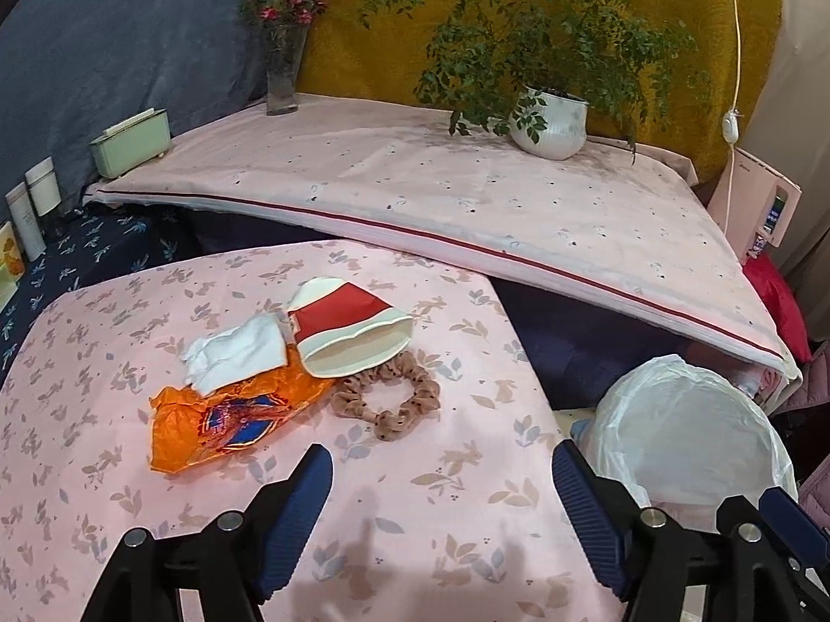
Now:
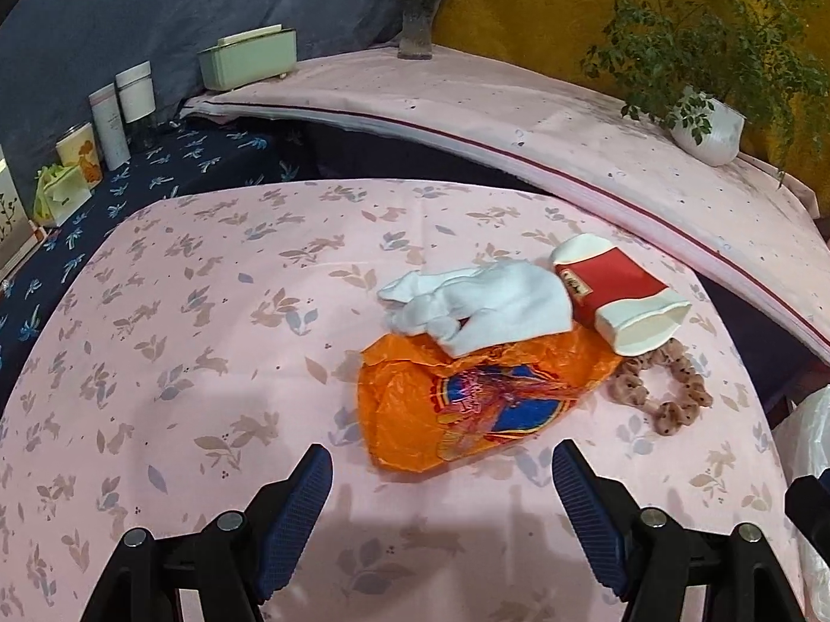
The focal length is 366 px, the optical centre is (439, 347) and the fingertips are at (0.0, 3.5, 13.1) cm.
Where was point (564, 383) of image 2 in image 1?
[288, 406]
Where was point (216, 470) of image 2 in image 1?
[91, 486]
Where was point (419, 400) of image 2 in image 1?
[189, 428]
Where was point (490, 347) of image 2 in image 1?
[227, 386]
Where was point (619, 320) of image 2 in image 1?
[306, 351]
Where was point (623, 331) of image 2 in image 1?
[308, 360]
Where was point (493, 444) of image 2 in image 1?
[220, 454]
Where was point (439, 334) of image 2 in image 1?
[194, 382]
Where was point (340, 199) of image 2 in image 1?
[174, 281]
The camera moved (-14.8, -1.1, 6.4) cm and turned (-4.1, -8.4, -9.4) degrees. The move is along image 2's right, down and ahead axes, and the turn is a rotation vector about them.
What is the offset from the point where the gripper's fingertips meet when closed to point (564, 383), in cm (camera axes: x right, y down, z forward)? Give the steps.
Match in image 1: (288, 406)
Lens distortion: too large to triangulate
Depth ≈ 19.9 cm
Right of the camera ≈ 7.1 cm
Down from the camera ≈ 2.0 cm
From the fingertips = (right, down, depth) - fingertips = (7.1, 2.0, 19.9) - (0.0, 3.5, 13.1) = (7.1, -1.5, 6.8) cm
Between the fingers? no
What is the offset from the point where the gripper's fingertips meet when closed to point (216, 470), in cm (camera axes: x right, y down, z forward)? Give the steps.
Match in image 1: (91, 486)
Lens distortion: too large to triangulate
Depth ≈ 15.7 cm
Right of the camera ≈ -11.7 cm
Down from the camera ≈ 6.4 cm
From the fingertips = (right, down, depth) - fingertips = (-11.7, 6.4, 15.7) - (0.0, 3.5, 13.1) = (-11.7, 2.9, 2.6) cm
Between the fingers? no
